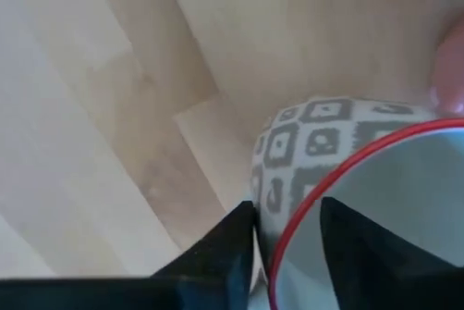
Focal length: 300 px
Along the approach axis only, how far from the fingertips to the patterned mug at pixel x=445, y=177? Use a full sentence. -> The patterned mug at pixel x=445, y=177 lies ahead of the gripper tips, along the gripper axis, by 0.5 inches.
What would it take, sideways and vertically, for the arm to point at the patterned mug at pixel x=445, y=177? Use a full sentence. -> In the wrist camera view, aligning the jaws with the patterned mug at pixel x=445, y=177 takes a move of 2.6 inches to the right and 0.4 inches up.
